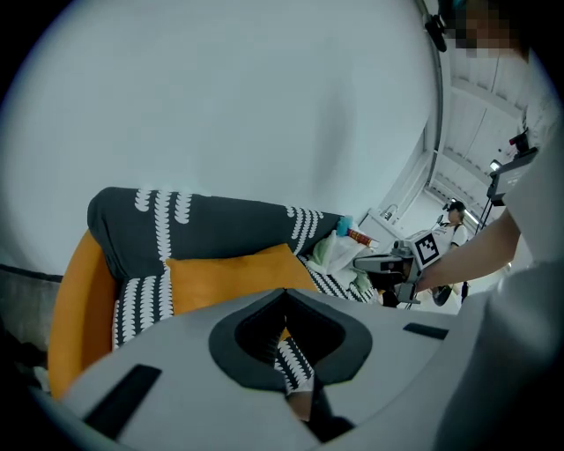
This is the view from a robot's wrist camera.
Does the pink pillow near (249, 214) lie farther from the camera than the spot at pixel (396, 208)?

pink pillow not visible

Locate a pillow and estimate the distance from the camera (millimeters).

(233, 276), 384 mm

